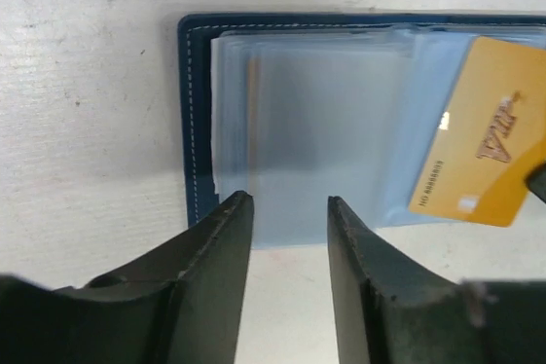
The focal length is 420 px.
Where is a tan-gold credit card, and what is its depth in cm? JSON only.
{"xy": [521, 84], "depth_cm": 17.5}
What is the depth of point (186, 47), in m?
0.139
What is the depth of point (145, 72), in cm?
13.9
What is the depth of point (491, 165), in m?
0.194
